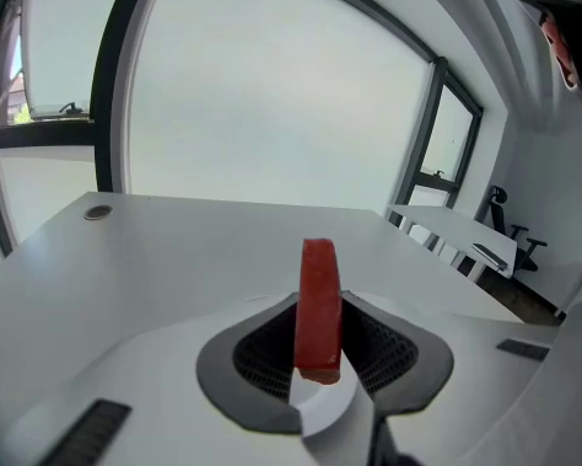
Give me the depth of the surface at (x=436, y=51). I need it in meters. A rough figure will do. Maybe 0.58 m.
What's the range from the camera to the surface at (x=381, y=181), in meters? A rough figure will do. It's 1.10 m away.
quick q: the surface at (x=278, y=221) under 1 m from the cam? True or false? true
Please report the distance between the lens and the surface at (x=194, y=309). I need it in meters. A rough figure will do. About 0.22 m.
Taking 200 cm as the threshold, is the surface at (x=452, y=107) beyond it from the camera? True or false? false
